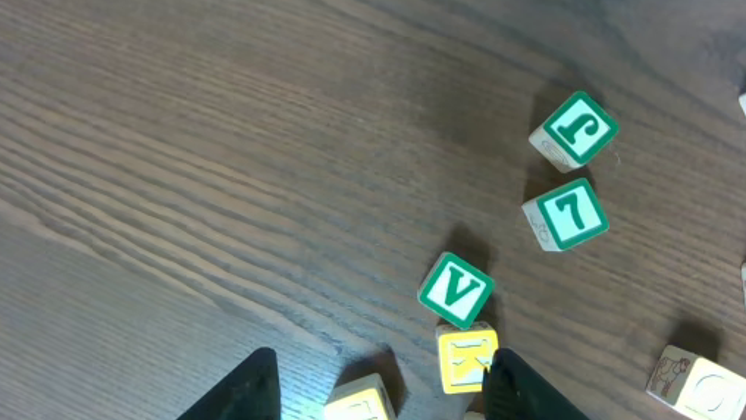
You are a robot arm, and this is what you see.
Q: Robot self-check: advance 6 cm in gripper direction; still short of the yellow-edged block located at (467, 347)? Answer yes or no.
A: yes
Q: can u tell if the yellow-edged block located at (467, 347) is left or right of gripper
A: right
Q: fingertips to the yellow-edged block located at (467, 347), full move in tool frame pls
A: right 4.7 cm / down 10.0 cm / forward 11.8 cm
